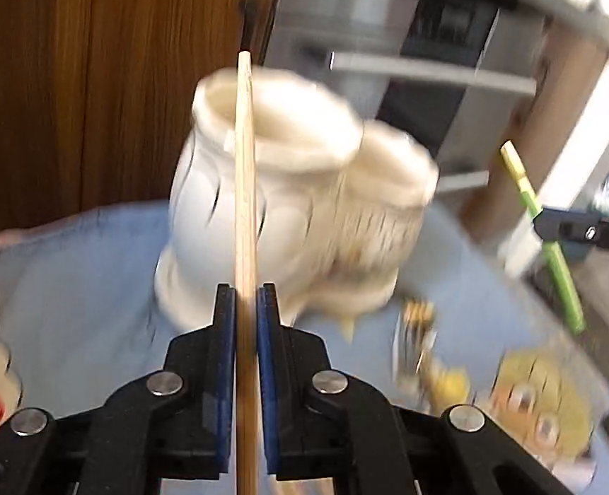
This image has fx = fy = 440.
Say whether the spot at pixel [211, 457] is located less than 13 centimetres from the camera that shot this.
yep
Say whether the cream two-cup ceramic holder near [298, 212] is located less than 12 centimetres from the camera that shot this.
nope
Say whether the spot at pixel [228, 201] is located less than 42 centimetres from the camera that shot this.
yep
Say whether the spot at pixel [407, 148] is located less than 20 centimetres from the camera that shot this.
nope
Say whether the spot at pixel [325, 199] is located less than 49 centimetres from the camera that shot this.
yep
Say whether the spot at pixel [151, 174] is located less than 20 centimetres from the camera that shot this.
nope
